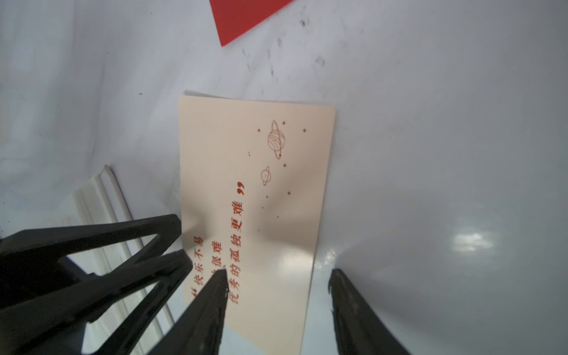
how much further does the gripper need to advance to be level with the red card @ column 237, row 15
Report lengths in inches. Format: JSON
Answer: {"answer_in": 2.2}
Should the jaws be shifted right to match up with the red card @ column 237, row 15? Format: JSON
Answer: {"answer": false}
